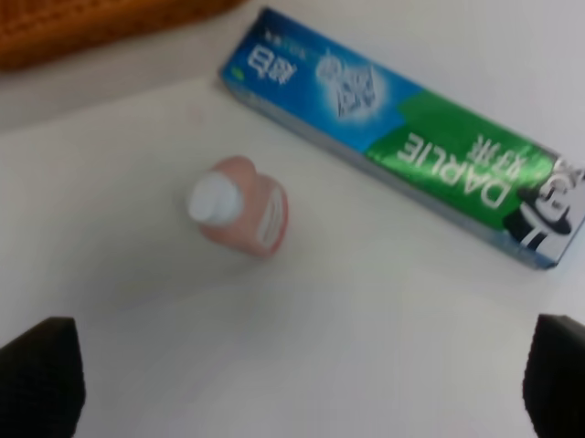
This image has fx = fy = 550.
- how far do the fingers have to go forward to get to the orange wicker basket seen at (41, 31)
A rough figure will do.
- 25 cm
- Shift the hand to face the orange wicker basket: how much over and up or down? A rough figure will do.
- 15 cm to the left, then 5 cm up
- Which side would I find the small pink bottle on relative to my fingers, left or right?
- left
